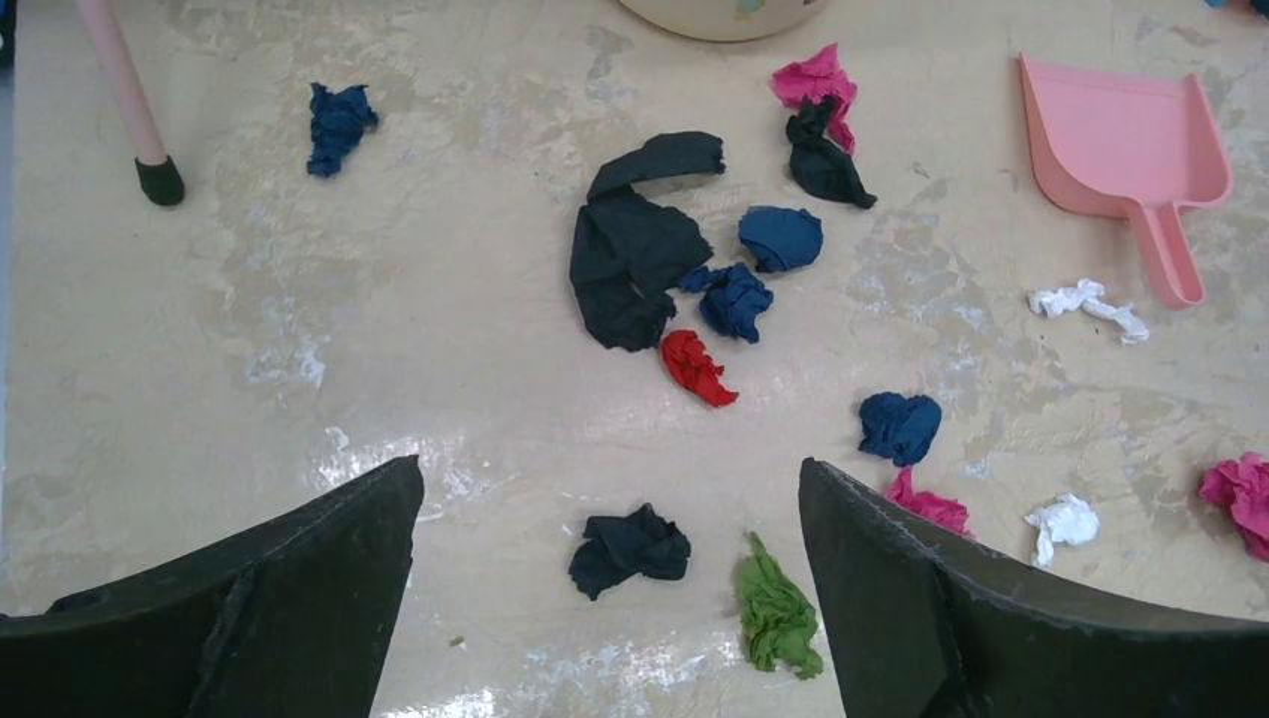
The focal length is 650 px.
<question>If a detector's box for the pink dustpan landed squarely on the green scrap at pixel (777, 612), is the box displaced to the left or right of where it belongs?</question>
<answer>left</answer>
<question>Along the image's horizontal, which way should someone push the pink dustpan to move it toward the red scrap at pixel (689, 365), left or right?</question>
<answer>left</answer>
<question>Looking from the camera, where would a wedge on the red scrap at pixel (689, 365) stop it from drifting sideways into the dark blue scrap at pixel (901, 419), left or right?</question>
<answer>right</answer>
